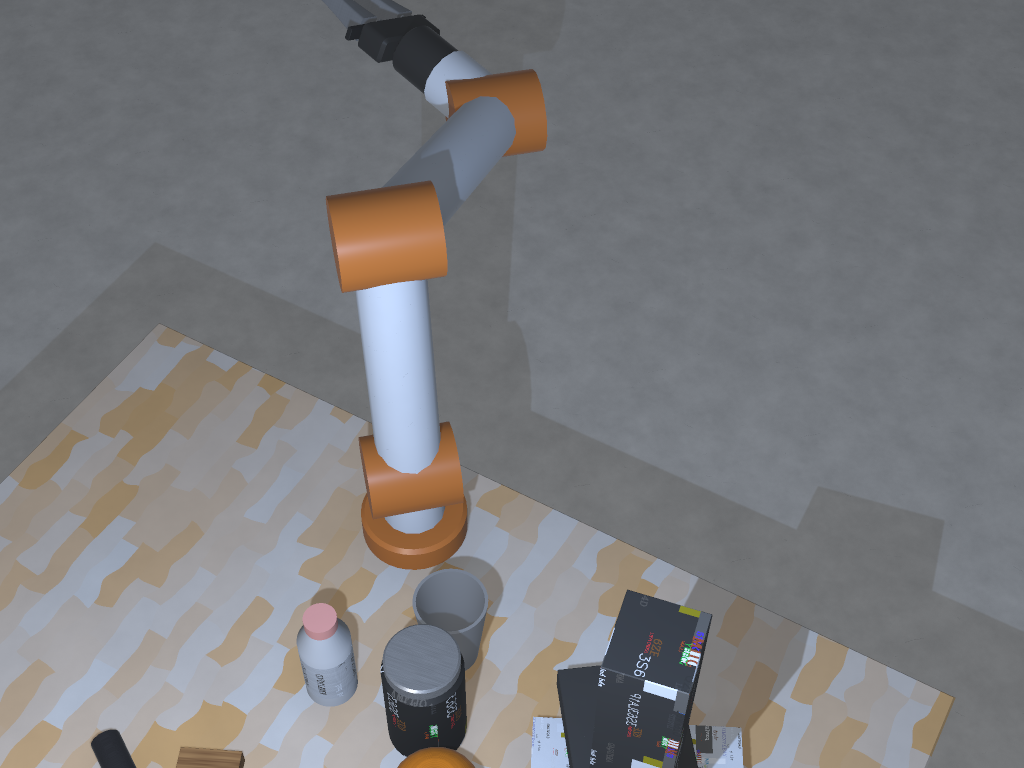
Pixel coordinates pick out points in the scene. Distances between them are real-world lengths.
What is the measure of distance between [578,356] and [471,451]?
27.1cm

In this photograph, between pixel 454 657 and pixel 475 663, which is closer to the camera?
pixel 454 657

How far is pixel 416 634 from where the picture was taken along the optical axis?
1227mm

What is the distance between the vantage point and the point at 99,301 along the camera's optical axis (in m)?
2.52

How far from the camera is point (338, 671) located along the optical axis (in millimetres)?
1285

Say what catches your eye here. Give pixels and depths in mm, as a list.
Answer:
- cup (454, 608): 1354 mm
- jar (424, 689): 1193 mm

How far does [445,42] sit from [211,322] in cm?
116.2

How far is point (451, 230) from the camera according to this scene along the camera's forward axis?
2.63 meters

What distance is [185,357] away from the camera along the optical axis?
63.09 inches

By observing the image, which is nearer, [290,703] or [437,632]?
[437,632]

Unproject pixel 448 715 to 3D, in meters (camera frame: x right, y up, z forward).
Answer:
(-0.055, -0.286, 1.233)

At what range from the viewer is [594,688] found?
1279 mm

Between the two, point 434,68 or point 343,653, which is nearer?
point 343,653

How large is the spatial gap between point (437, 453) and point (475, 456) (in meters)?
0.95

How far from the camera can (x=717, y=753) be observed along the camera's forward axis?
1271 mm

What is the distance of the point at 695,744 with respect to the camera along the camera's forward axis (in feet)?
4.19

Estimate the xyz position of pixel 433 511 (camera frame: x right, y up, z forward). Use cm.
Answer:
(-7.7, -12.5, 139.6)

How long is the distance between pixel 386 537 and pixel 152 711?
0.894 feet
